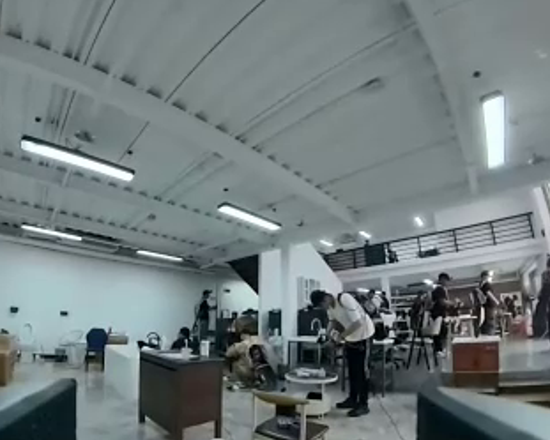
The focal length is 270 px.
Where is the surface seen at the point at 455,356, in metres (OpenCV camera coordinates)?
(2.292, 1.594, 2.772)

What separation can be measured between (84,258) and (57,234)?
750mm

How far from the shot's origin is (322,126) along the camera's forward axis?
2.552 meters

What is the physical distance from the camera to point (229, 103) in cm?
221.5

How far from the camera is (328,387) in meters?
3.639

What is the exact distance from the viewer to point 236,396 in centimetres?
316.1

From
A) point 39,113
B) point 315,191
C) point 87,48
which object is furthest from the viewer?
point 315,191

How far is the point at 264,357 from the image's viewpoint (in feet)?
12.851

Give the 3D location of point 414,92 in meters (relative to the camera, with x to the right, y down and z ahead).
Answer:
(1.194, -1.094, 2.118)

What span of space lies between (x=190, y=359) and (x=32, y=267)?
169.29 inches

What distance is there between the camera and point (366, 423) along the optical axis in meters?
2.225

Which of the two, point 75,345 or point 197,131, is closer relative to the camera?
point 197,131

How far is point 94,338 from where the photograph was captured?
4.005m

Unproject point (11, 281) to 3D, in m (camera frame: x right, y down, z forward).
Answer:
(-4.851, 1.004, 3.442)

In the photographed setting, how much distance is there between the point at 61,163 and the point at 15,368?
361.7 cm

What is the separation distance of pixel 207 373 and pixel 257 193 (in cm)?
252.5

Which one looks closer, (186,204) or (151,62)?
(151,62)

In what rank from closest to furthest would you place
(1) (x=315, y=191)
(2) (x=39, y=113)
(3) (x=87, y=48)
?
(3) (x=87, y=48)
(2) (x=39, y=113)
(1) (x=315, y=191)

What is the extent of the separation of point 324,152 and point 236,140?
38.78 inches

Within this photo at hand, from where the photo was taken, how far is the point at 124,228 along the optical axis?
4649 millimetres

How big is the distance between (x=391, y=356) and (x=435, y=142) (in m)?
2.973

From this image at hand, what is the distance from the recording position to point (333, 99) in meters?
2.244

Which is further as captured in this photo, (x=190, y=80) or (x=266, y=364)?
(x=266, y=364)
